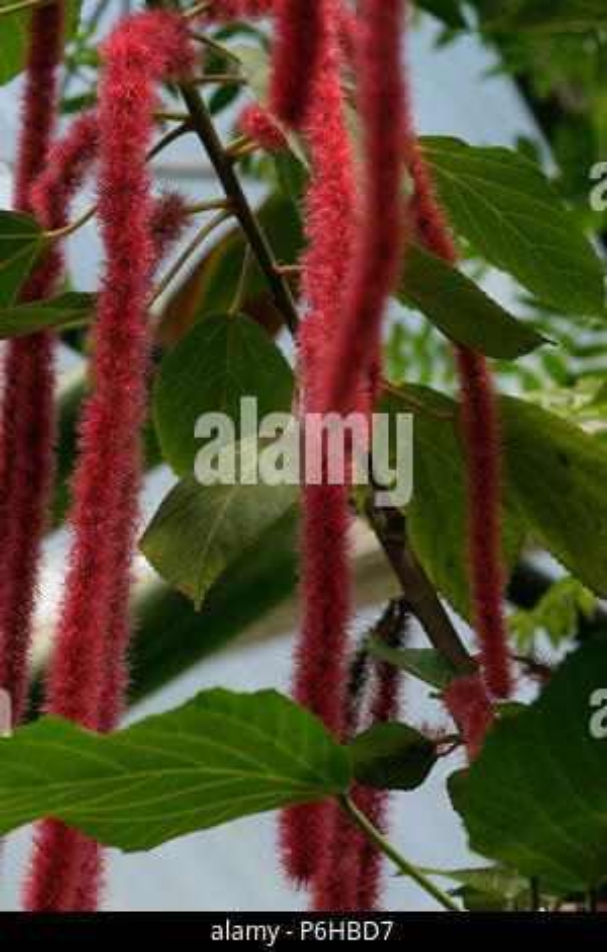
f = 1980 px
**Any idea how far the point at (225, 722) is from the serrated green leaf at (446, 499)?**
30.6 centimetres

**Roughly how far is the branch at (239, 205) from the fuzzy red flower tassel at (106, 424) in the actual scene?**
20.3 centimetres

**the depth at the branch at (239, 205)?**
86.6 centimetres

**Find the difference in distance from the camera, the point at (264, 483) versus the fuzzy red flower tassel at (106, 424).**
11.2 centimetres

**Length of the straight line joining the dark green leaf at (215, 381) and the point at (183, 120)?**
18.0 centimetres

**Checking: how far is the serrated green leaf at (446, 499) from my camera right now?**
96.2 centimetres

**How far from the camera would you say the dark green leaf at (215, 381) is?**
100.3 centimetres

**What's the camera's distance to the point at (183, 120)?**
85.8 centimetres

